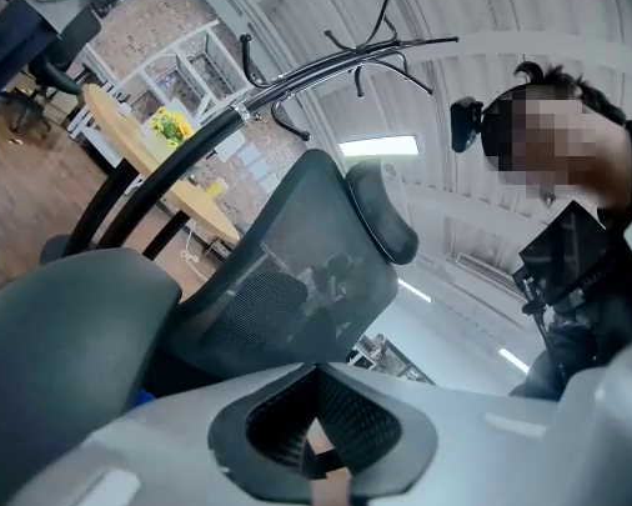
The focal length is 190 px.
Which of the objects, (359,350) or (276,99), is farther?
(359,350)

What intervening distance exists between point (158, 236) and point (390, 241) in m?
1.017

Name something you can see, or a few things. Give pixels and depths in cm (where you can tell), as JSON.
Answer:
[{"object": "bright strip light", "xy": [380, 146], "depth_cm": 172.4}, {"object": "white ribbed ceiling", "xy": [507, 16]}, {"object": "brick wall", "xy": [155, 5]}]

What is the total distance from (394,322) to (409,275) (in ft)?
3.776

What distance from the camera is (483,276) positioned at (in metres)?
1.890

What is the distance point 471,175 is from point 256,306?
232.6 cm

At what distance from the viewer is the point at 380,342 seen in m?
3.303

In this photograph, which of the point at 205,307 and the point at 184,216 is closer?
the point at 205,307

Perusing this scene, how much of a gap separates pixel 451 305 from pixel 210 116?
491.8cm

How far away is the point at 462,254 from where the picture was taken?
215.7 centimetres

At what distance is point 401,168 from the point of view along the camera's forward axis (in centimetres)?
233.7

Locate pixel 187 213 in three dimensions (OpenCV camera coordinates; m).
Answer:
(-0.322, -0.105, 0.420)

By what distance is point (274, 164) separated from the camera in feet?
8.529

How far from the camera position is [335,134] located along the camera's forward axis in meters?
2.616

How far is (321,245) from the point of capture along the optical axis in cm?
40.1

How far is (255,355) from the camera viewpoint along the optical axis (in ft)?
1.115

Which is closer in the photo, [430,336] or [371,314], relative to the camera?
[371,314]

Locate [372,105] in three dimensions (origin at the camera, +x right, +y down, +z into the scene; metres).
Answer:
(0.635, -1.653, 1.795)
